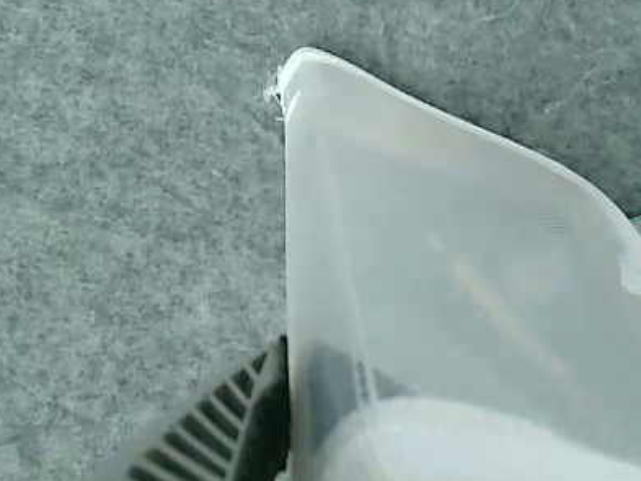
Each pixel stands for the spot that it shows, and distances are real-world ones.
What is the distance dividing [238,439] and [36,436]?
0.203 m

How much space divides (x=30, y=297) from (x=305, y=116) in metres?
0.122

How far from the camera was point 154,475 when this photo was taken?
95 millimetres

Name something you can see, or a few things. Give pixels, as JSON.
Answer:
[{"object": "pouch", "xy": [499, 312]}]

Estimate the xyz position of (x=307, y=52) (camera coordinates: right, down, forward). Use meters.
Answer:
(-0.005, -0.073, 0.293)

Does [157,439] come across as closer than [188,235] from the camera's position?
Yes

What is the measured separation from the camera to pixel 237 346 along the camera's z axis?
28.2 centimetres

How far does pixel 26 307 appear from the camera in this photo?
0.281 metres

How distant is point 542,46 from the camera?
0.306 metres

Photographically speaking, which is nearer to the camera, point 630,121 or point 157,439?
point 157,439

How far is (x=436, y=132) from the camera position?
0.286m

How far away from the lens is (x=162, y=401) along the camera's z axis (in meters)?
0.279

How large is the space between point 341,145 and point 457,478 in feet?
0.609

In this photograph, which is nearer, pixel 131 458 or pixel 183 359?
pixel 131 458

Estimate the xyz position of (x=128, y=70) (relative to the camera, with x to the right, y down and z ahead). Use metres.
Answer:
(-0.073, -0.064, 0.290)

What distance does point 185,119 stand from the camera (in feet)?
0.952

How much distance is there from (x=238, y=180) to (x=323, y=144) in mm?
43

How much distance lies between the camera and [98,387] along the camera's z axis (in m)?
0.280
